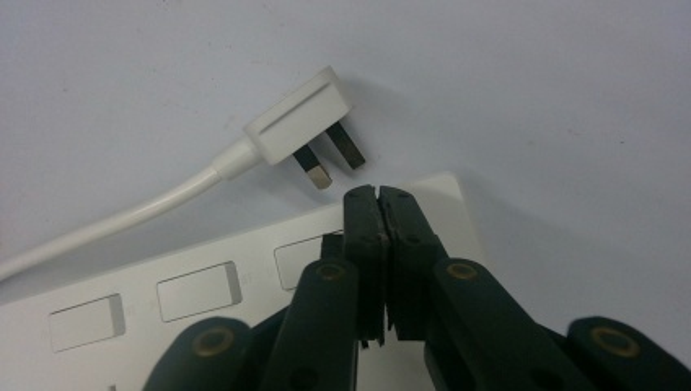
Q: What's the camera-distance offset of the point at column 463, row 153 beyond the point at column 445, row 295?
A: ~6.8 centimetres
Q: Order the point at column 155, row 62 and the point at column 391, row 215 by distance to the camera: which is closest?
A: the point at column 391, row 215
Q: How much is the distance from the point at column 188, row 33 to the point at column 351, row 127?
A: ~8.8 centimetres
